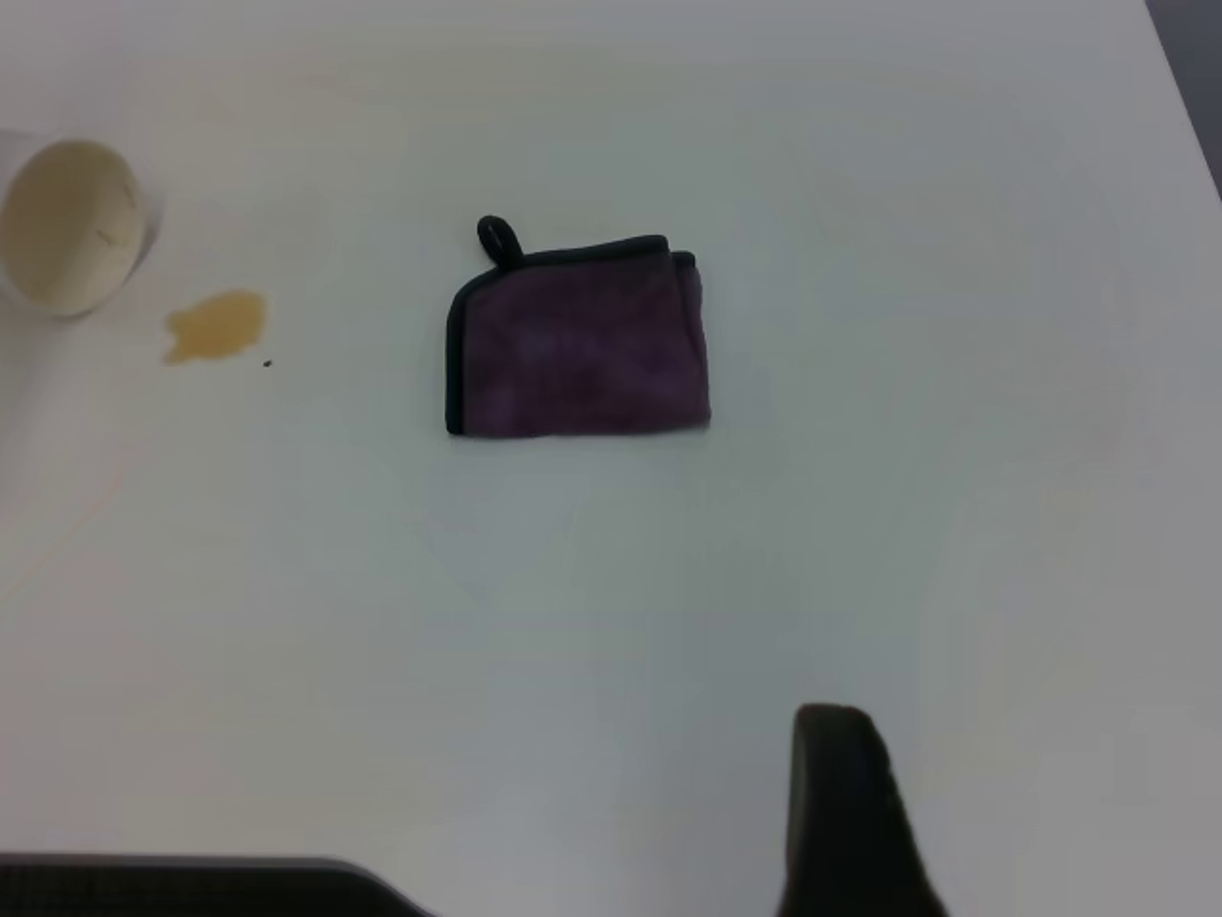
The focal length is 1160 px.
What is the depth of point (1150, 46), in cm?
71.2
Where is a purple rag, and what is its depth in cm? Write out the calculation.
Pixel: (579, 341)
Edges: (447, 327), (703, 327)
Size in the image = 703 − 447 = 256 px
Physical size ≈ 12.8 cm
Depth = focal length × physical size / size in the image = 1160 × 12.8 / 256 = 58.0 cm
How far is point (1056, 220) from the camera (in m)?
0.635
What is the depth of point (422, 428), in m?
0.562
